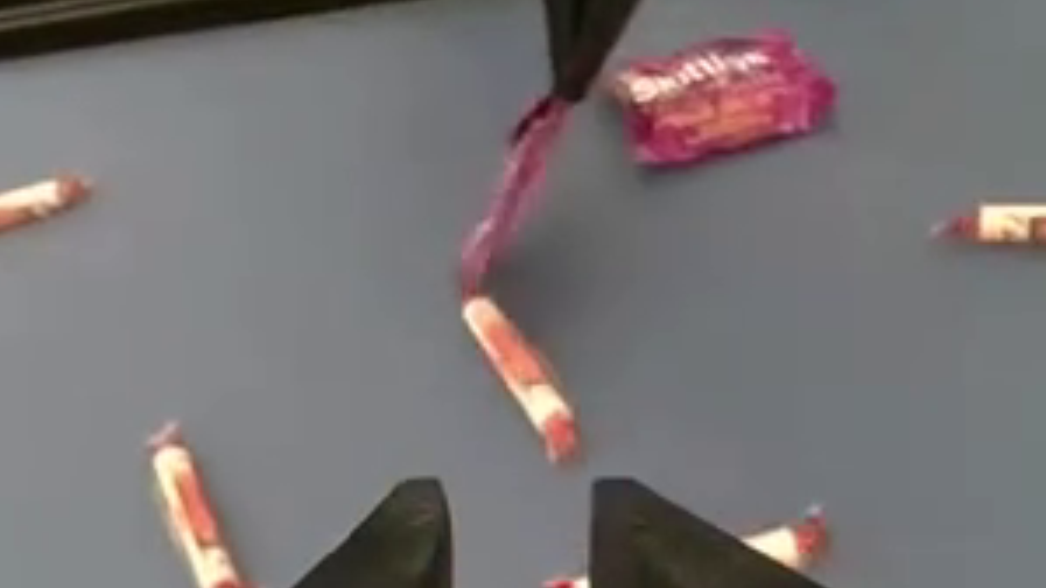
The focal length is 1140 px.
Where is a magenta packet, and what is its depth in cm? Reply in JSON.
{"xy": [729, 96], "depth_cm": 45.1}
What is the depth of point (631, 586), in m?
0.093
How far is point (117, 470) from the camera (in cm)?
41.2
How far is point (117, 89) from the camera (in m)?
0.588
